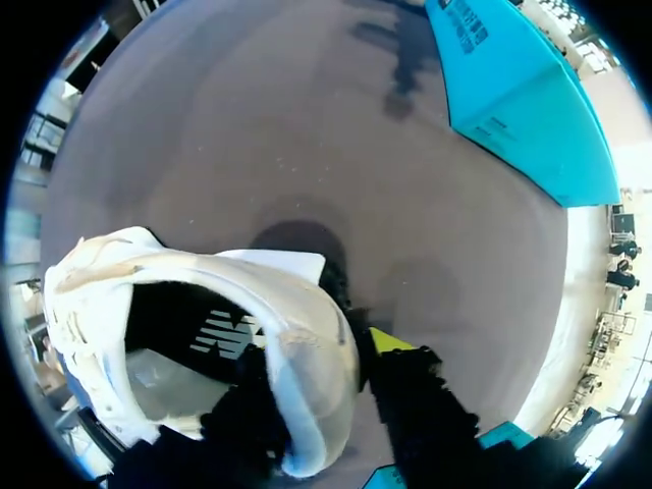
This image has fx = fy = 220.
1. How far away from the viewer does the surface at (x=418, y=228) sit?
0.161 m
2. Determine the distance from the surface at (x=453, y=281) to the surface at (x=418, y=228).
0.059 m
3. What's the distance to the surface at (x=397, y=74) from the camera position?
0.157 m
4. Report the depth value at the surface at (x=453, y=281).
0.168 m
